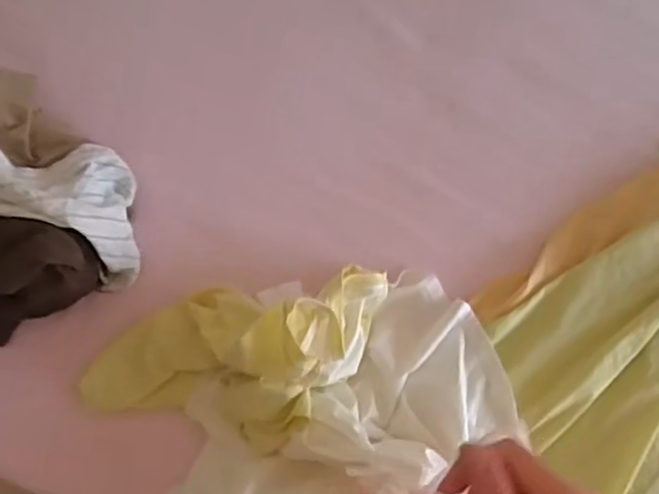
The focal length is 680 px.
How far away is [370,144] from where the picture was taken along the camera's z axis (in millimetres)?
847

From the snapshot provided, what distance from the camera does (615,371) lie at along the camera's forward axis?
2.366 feet

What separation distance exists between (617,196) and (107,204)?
0.572m

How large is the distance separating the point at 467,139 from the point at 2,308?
564 millimetres

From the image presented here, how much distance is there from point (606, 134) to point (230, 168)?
1.518 feet

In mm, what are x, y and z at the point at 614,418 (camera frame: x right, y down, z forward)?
(313, 188, 708)

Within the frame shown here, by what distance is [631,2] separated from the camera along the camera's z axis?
814mm

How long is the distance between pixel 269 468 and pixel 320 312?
0.168 m

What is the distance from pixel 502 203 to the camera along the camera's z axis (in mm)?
820

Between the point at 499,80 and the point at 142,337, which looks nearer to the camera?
the point at 142,337

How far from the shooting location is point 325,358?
2.231 feet

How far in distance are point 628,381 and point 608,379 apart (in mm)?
24

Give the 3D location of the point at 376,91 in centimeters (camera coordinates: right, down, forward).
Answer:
(6.1, -19.4, 85.3)

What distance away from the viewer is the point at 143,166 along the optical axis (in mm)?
823

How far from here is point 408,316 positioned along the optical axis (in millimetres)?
750

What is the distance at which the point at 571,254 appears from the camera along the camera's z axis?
0.755 metres

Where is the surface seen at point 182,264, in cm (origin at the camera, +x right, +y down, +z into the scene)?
(-17.0, 2.2, 82.0)

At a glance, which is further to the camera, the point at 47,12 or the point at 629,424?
the point at 47,12

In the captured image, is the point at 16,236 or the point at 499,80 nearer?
the point at 16,236

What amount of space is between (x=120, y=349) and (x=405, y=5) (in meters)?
0.535

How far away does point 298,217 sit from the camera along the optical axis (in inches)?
33.25
